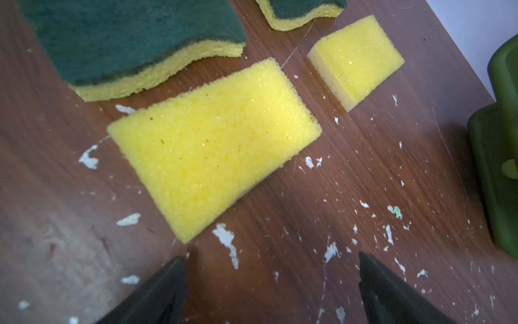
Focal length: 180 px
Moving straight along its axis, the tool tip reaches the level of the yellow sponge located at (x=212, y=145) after 4.1 cm.
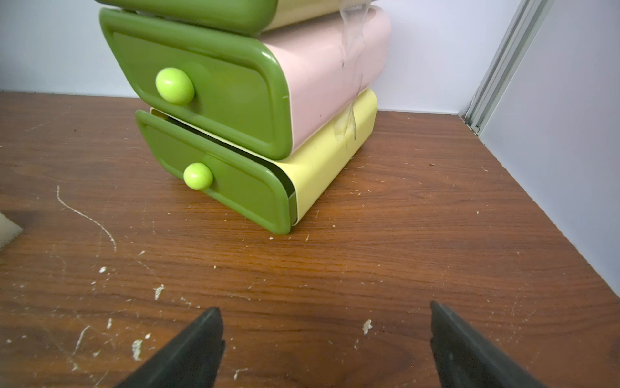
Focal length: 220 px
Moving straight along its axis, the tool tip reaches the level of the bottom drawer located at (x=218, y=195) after 14.0 cm.
